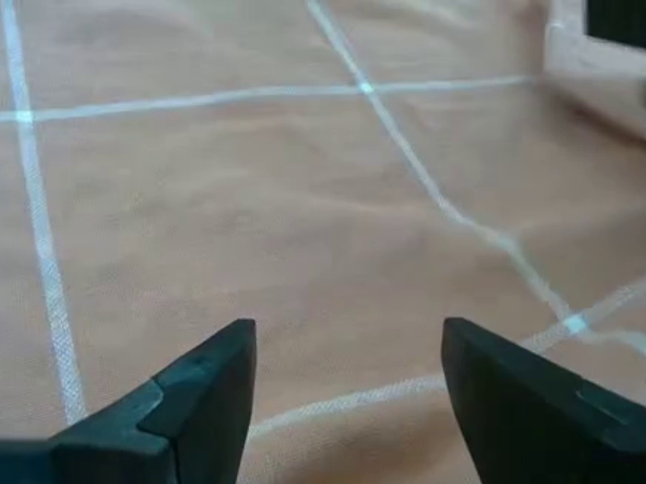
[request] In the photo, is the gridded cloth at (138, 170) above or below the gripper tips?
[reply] The gridded cloth at (138, 170) appears above the gripper tips in the photo.
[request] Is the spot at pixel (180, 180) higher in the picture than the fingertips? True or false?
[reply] True.
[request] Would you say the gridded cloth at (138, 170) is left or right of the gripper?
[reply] Left, I think.
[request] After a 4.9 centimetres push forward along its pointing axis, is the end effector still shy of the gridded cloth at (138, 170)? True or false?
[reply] true
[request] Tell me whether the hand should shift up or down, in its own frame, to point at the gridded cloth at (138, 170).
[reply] Shift up.
